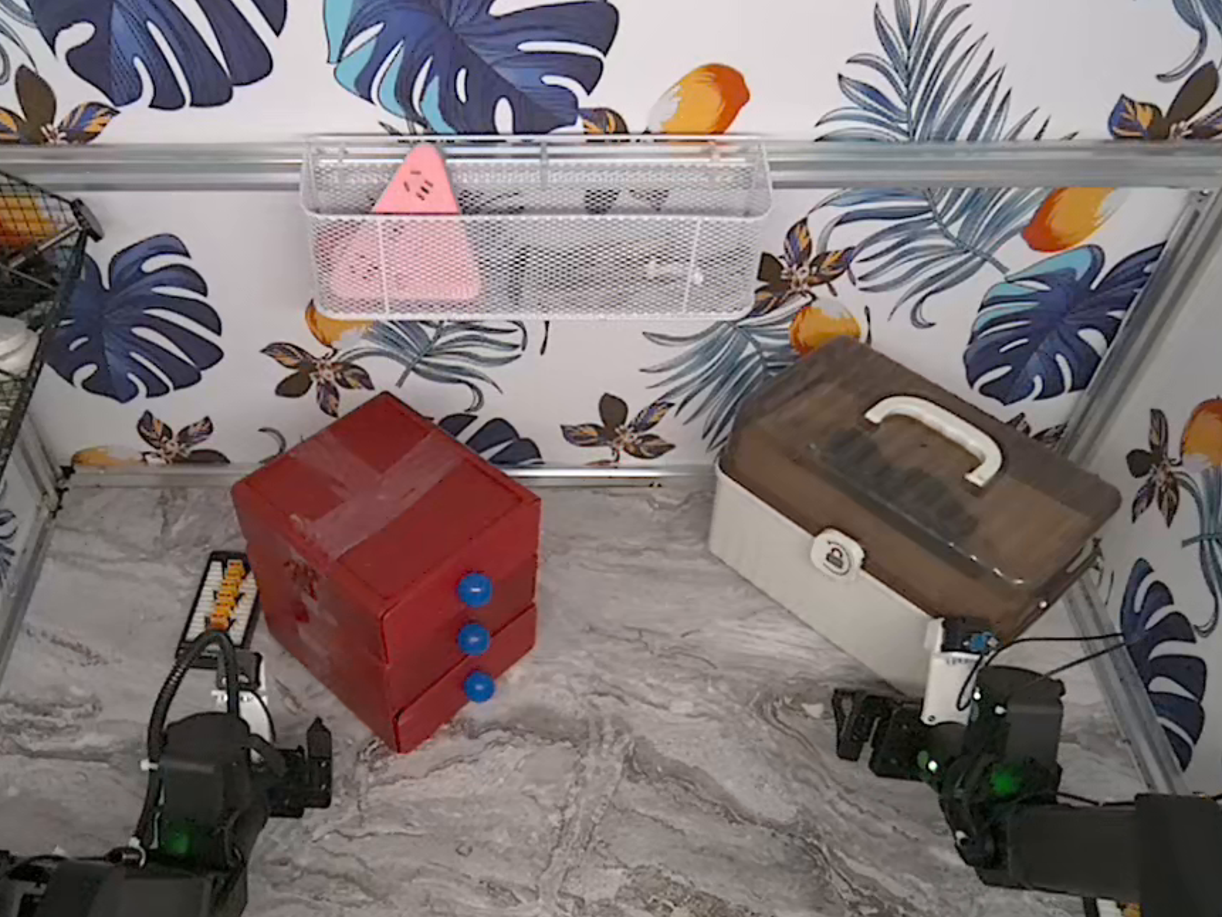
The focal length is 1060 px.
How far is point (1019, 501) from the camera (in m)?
0.96
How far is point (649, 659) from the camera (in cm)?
108.3
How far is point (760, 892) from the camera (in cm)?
92.7
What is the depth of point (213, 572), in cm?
113.0
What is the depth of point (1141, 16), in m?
0.87
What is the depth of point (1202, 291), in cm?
103.0
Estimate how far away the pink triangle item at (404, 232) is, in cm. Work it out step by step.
Real size: about 11.8 cm
Opposite edges: (404, 161), (404, 303)
Apparent size = 303 - 161 = 142 px
Depth = focal length * real size / apparent size = 1060 * 11.8 / 142 = 88.1 cm
